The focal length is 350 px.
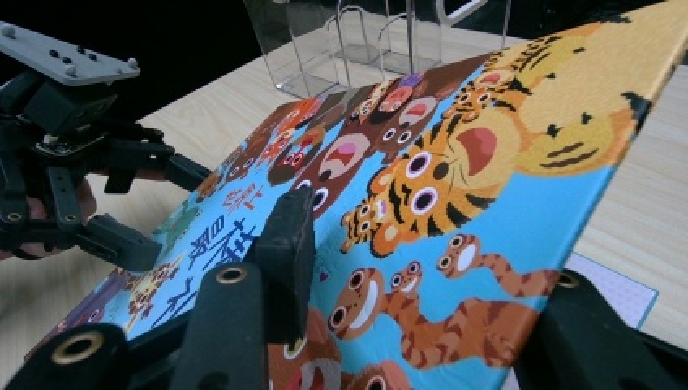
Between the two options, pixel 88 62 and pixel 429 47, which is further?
pixel 429 47

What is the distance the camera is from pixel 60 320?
0.261 meters

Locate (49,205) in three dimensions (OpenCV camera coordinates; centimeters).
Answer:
(-16.4, 0.5, 19.6)

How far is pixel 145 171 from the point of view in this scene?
0.879 ft

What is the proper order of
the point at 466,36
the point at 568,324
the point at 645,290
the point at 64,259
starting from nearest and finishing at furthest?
the point at 568,324
the point at 645,290
the point at 64,259
the point at 466,36

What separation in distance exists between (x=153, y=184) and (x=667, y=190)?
440 millimetres

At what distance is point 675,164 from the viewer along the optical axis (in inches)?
9.81

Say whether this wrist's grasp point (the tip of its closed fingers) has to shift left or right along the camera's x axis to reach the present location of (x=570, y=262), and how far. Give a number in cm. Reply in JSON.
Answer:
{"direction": "right", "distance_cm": 13.1}

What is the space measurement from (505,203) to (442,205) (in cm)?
1.5

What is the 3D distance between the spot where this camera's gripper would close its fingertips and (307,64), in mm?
329

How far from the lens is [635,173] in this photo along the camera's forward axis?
9.91 inches

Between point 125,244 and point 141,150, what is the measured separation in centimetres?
9.0

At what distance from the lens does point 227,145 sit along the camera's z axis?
39.1 cm

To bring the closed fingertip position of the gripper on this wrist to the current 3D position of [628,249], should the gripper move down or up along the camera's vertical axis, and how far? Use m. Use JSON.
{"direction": "down", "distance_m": 0.024}

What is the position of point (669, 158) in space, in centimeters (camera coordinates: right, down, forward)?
(23.8, -2.7, 25.4)

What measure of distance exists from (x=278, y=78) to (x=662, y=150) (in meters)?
0.386

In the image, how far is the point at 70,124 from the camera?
204 millimetres

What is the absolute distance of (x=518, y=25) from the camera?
156.1 centimetres

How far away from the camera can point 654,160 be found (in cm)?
25.6

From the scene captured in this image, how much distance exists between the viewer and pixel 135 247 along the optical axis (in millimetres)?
197

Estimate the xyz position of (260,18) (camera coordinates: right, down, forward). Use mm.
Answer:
(-90, -194, 385)

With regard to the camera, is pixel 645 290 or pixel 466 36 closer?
pixel 645 290

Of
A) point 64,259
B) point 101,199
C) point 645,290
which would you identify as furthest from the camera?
point 101,199

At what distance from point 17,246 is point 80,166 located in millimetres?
65

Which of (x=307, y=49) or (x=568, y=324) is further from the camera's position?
(x=307, y=49)

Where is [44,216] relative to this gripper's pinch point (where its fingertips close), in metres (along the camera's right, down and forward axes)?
(-0.176, 0.004, 0.084)

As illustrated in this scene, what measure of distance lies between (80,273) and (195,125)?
0.214 metres
